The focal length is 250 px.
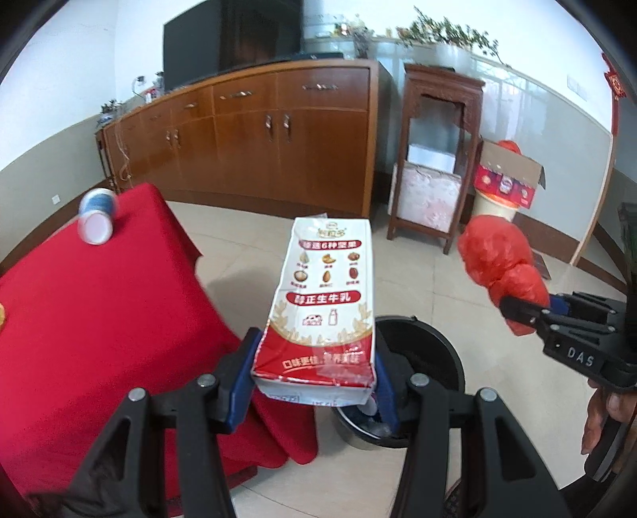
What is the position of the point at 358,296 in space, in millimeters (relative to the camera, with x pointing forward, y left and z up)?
(115, -23, -12)

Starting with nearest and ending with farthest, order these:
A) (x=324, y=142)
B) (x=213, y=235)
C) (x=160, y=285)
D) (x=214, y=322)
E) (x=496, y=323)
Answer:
(x=214, y=322), (x=160, y=285), (x=496, y=323), (x=324, y=142), (x=213, y=235)

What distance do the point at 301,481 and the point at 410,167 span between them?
111.0 centimetres

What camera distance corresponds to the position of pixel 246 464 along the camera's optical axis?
315mm

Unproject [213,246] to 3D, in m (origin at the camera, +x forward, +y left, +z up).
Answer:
(1.052, 0.448, 0.120)

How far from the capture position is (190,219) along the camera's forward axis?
4.171ft

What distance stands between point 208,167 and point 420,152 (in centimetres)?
110.5

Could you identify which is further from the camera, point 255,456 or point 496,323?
point 496,323

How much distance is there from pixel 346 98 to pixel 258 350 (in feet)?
3.12

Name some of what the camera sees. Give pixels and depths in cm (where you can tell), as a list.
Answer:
- red-clothed tabletop [99, 318]
- red-and-white milk carton [324, 303]: 11.6 cm

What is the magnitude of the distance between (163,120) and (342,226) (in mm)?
1600

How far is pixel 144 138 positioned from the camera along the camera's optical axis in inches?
48.18

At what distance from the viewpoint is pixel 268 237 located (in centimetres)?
109.0

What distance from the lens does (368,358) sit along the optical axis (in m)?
0.09

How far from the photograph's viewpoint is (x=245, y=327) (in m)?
0.71

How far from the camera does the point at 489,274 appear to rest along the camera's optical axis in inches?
6.30

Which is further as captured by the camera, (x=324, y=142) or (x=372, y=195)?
(x=372, y=195)

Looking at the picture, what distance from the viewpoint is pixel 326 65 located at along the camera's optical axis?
26.49 inches
